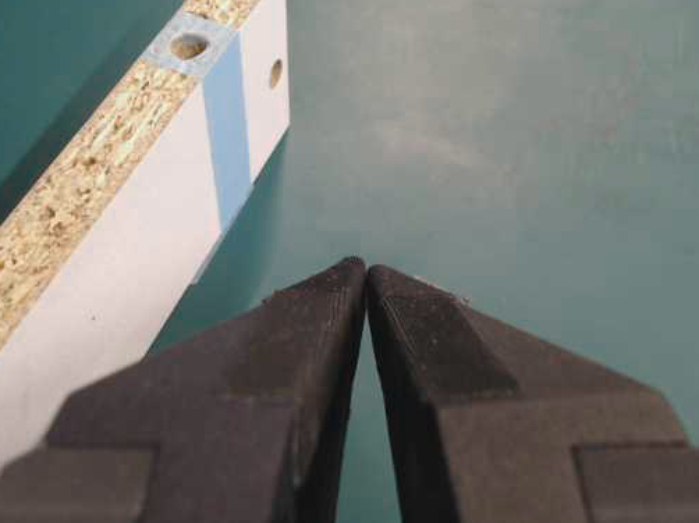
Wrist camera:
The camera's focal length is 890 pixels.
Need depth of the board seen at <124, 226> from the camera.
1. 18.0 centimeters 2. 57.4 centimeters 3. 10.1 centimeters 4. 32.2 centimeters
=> 1
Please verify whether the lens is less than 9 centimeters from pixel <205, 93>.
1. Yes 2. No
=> 2
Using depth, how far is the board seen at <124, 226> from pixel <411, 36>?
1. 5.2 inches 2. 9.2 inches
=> 1
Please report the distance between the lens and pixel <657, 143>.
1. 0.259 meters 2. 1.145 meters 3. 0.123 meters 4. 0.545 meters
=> 1
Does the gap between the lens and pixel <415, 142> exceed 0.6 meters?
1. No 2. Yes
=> 1
